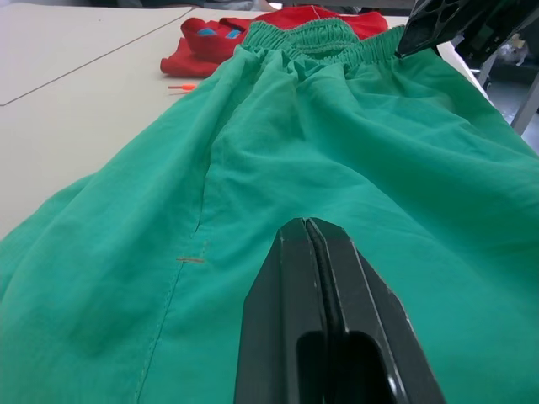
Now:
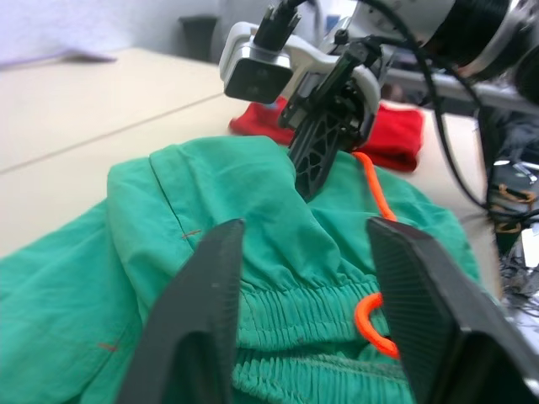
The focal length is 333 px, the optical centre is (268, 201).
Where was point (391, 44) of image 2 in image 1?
out of view
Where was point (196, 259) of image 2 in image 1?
on the gripper
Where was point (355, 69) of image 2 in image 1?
out of view
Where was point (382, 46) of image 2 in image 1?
out of view
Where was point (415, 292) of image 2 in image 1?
on the gripper
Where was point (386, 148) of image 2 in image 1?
hidden
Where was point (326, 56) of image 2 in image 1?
out of view
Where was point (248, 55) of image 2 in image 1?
out of view
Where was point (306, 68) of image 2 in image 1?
out of view
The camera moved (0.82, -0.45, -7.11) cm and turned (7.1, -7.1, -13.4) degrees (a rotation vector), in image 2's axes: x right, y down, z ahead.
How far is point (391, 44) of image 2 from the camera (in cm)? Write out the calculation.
Same point in image 1: out of view, so can't triangulate
Estimated depth ≈ 26.5 cm
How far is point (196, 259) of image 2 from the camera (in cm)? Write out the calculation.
Same point in image 1: it moves with the camera, so can't triangulate
Estimated depth ≈ 7.3 cm
